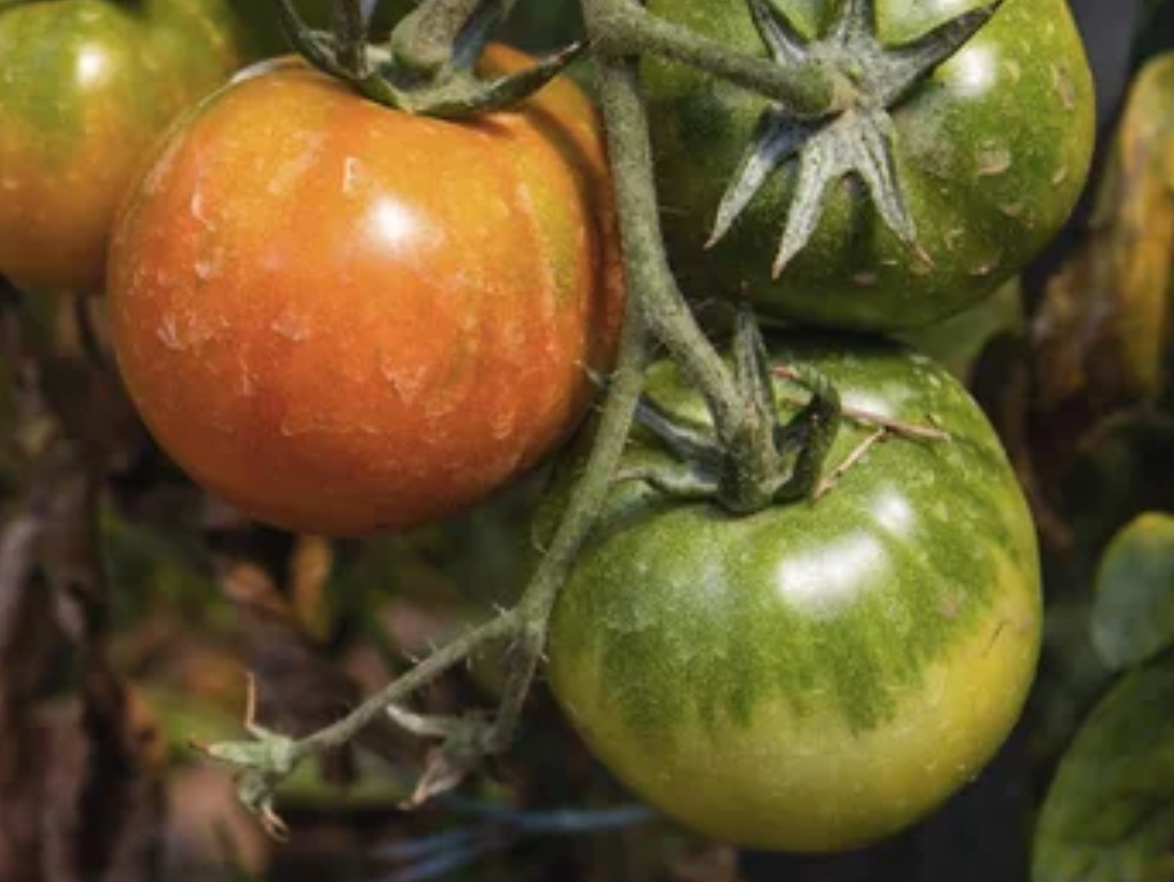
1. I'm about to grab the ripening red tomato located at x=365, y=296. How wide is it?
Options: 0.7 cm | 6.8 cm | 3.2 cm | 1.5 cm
6.8 cm
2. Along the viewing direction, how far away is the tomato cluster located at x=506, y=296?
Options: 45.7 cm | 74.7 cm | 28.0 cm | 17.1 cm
45.7 cm
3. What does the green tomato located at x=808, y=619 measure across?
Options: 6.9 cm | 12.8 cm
6.9 cm
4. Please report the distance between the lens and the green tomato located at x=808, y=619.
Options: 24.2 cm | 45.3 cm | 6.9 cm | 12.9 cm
45.3 cm
